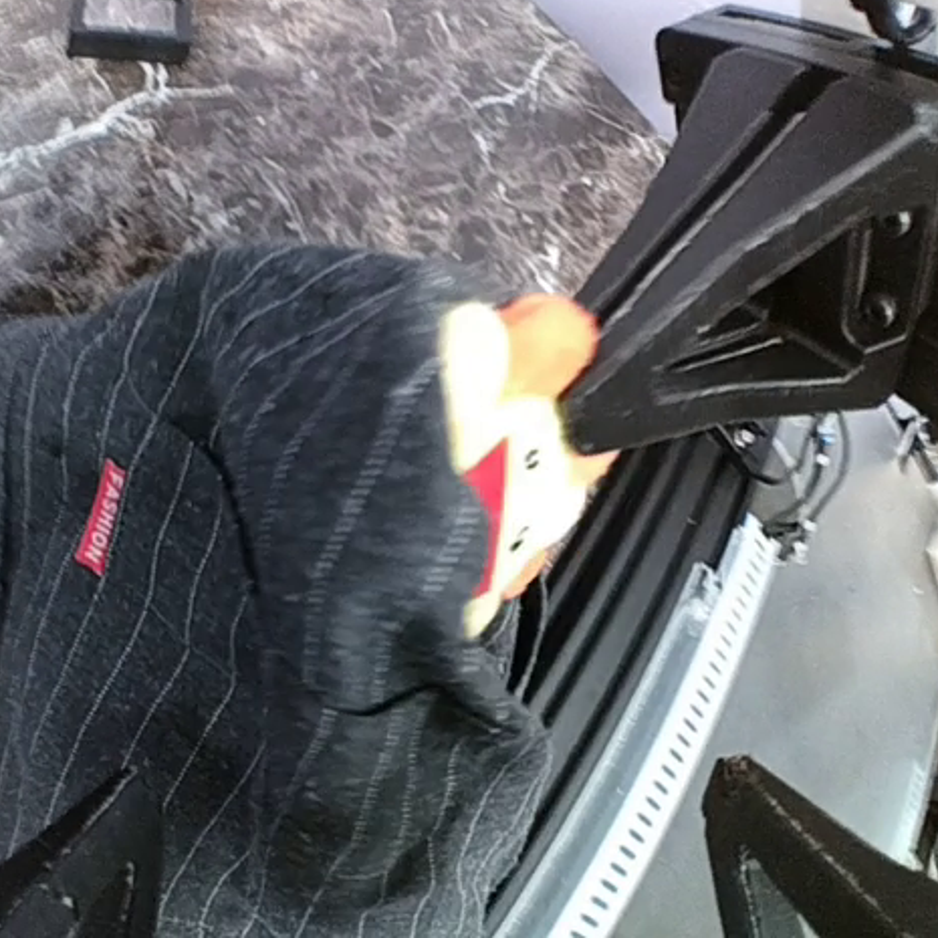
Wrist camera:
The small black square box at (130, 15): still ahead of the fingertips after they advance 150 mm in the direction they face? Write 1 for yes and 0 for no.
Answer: 1
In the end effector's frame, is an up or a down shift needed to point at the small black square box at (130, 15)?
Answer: It's up.
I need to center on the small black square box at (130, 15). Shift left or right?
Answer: Should be left.
